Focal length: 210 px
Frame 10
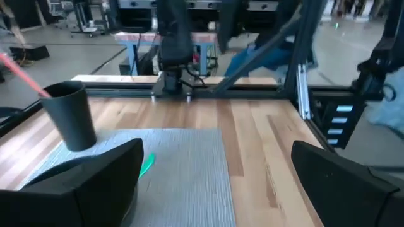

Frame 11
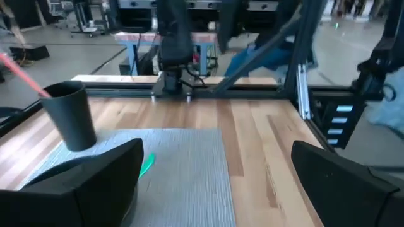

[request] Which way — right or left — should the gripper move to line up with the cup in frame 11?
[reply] left
